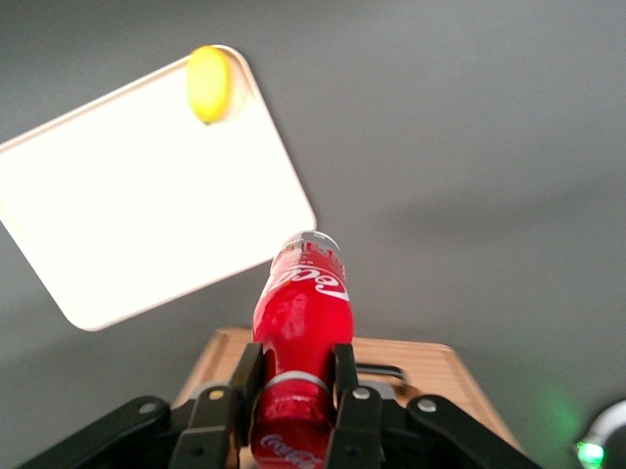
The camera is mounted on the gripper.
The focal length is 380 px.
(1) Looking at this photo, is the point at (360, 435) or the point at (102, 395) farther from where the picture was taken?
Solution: the point at (102, 395)
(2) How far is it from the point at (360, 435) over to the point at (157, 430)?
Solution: approx. 0.056 m
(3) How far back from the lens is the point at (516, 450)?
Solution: approx. 0.084 m
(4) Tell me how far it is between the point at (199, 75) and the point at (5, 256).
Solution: approx. 0.364 m
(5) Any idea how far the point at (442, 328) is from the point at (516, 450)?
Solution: approx. 0.485 m
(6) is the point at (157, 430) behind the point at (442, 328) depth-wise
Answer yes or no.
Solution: no
